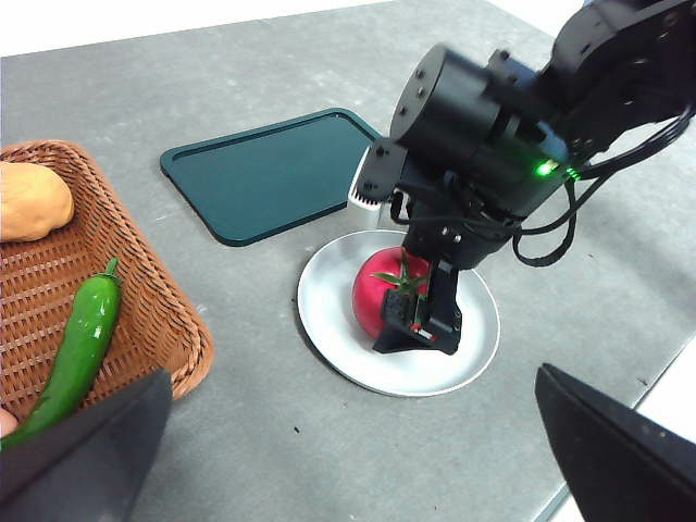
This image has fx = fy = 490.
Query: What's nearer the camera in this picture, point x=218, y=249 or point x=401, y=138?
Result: Point x=401, y=138
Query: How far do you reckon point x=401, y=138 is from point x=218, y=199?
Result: ~275 millimeters
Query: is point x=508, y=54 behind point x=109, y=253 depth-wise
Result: No
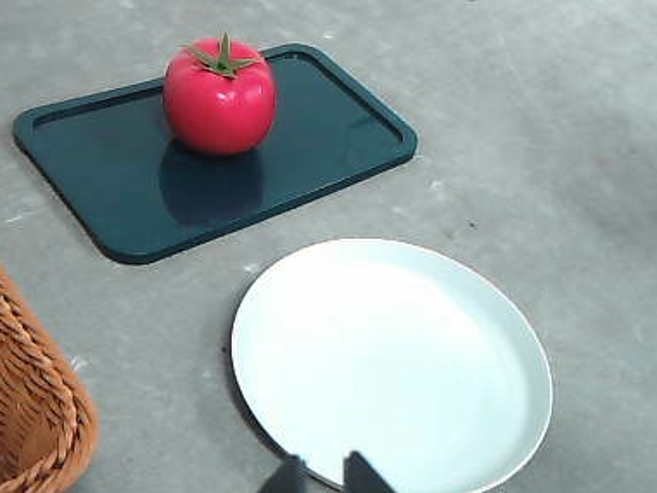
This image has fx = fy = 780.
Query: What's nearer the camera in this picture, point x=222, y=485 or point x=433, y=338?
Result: Point x=222, y=485
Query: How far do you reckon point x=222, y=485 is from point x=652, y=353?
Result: ~295 millimeters
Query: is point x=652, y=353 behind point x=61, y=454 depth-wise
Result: Yes
